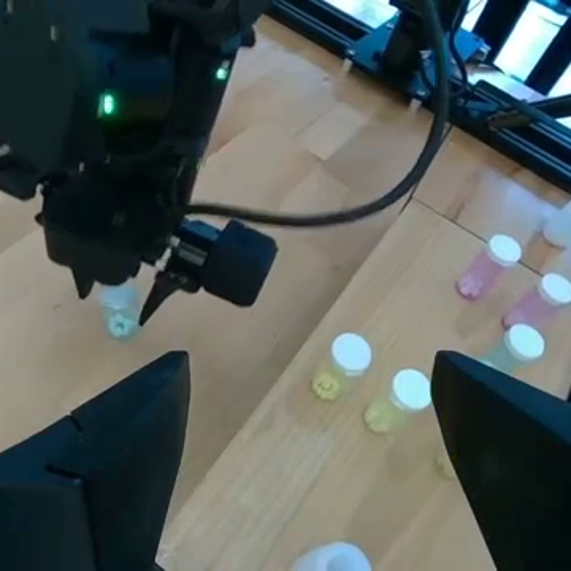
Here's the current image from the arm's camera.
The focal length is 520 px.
Question: Along the approach direction, how far is the bottle near (349, 362) past the fingertips? Answer in cm. Digits only.
Answer: 19.6

Question: Could you tell me how far to the left or right the bottle near (349, 362) is from the fingers? Answer in cm.
Answer: right 4.5

